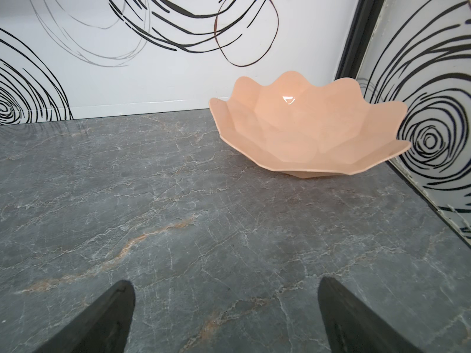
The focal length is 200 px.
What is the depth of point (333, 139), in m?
0.309
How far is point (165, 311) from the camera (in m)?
0.167
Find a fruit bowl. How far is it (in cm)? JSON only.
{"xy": [307, 130], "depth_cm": 33.6}
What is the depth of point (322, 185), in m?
0.259
